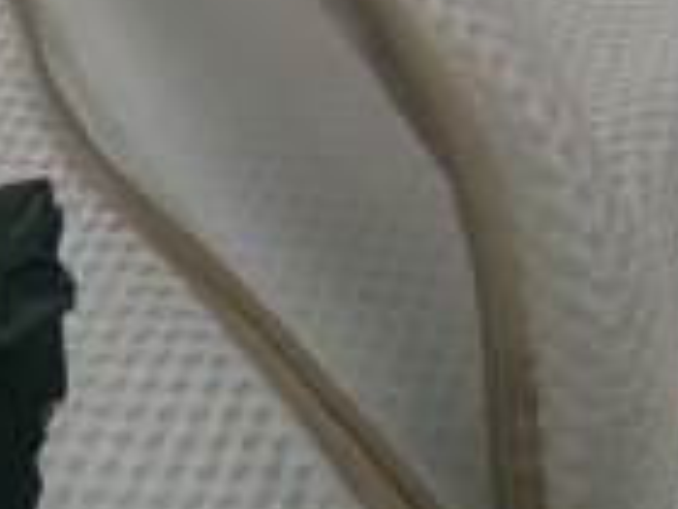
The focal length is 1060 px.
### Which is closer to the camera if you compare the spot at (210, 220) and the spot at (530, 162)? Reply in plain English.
The nearer one is the spot at (530, 162).

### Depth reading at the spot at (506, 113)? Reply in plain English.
I'd estimate 12.6 centimetres.

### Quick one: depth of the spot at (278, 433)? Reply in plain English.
The depth is 14.5 centimetres.

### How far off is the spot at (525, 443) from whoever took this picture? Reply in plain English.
About 13.6 centimetres.

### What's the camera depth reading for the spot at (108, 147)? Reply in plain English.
Roughly 17.1 centimetres.

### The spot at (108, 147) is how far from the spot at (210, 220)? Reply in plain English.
Around 2.3 centimetres.

